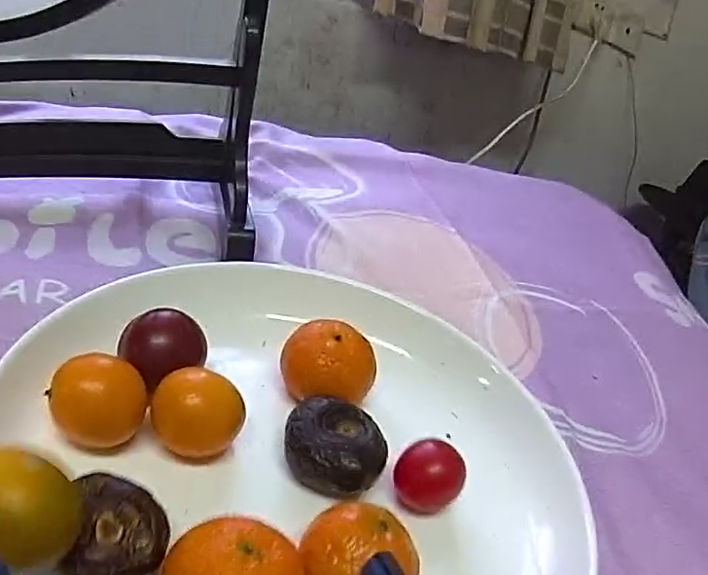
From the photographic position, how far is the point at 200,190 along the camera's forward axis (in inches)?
16.98

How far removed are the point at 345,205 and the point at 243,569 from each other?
0.329 metres

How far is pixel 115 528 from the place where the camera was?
17.0 cm

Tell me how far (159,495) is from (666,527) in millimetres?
273

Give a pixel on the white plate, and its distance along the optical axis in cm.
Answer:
(513,550), 23.9 cm

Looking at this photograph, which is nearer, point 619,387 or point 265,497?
point 265,497

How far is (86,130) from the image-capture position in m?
0.364

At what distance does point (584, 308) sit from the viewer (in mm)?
434

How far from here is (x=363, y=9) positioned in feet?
3.188

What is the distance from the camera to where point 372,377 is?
0.917 feet

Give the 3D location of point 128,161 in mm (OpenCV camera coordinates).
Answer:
(-145, -88, 377)

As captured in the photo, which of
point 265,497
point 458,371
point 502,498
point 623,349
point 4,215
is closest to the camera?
point 265,497

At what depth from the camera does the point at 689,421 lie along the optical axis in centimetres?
37.0

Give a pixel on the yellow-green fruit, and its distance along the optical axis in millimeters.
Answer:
(17, 507), 139 millimeters

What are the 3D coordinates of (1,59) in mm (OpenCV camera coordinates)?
(-208, -158, 316)

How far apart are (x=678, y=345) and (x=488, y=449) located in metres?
0.263

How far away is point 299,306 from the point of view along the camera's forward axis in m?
0.316

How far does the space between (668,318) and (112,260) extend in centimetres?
44.3

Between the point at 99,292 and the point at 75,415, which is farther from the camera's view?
the point at 99,292
